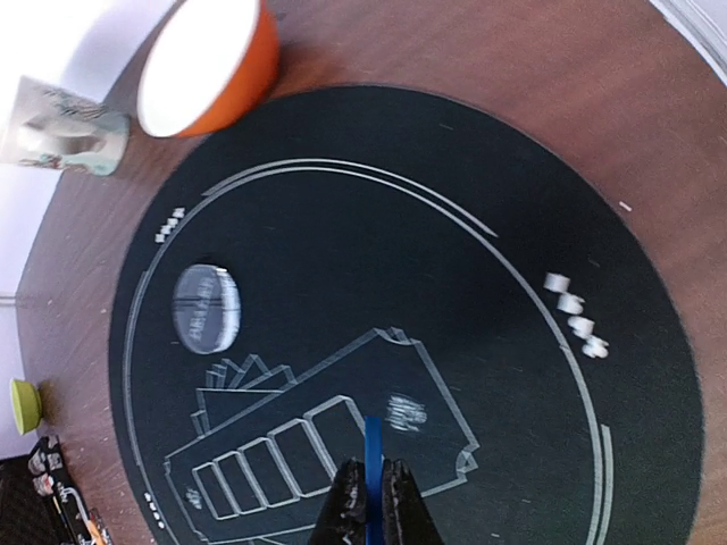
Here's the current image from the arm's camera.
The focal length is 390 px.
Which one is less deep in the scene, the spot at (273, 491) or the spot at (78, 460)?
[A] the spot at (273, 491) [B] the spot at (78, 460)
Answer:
A
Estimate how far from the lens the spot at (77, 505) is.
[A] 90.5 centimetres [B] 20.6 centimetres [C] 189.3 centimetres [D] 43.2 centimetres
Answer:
D
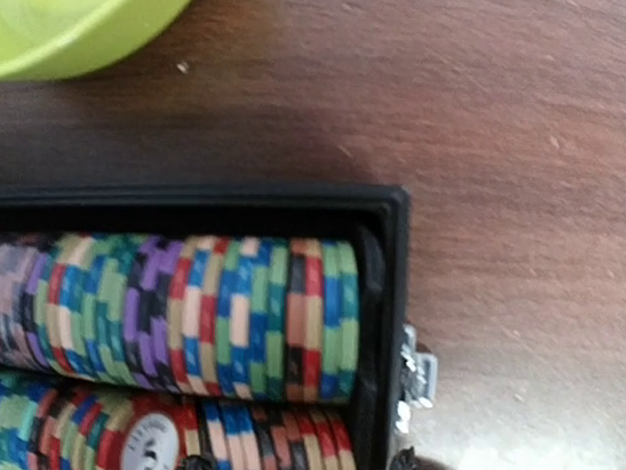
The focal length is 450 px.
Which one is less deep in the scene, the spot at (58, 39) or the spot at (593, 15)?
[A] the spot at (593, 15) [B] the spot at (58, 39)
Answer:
B
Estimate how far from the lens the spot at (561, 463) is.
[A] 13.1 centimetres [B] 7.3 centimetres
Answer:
A
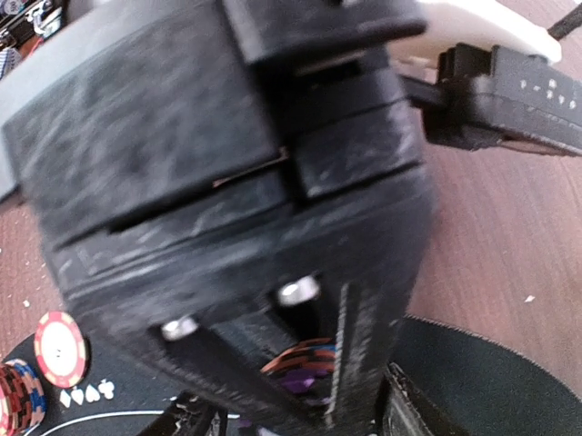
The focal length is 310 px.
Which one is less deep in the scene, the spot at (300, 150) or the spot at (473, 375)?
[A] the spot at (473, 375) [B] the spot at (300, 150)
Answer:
B
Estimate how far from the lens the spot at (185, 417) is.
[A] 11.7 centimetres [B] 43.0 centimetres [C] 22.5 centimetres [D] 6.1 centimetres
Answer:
D
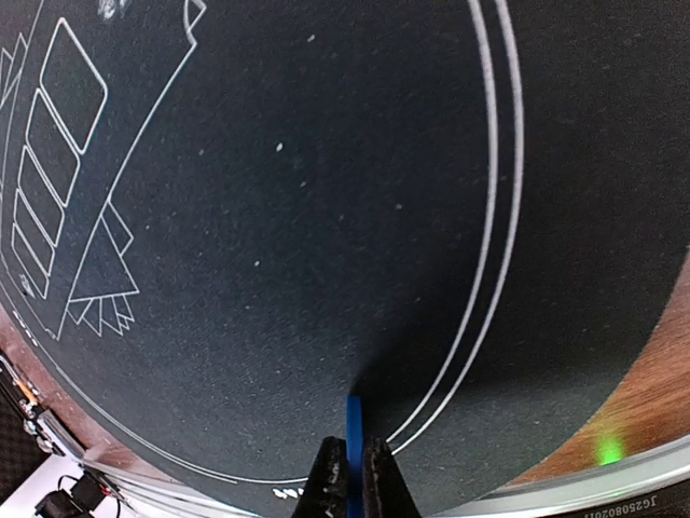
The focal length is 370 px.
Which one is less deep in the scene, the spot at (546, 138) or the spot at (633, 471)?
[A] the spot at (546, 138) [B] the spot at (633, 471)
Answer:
A
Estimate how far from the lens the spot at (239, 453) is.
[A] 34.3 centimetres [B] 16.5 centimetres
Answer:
B
